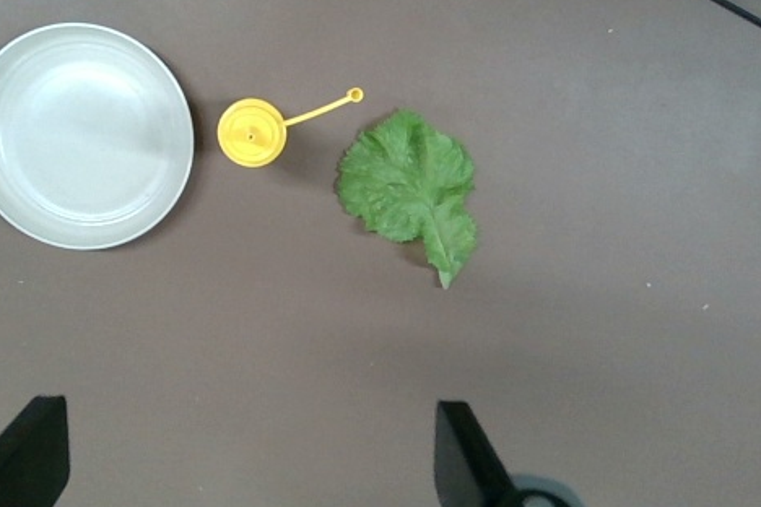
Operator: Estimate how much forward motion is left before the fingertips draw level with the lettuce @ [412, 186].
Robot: 418 millimetres more.
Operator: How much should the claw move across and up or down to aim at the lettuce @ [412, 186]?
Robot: Jog 119 millimetres right and 12 millimetres up.
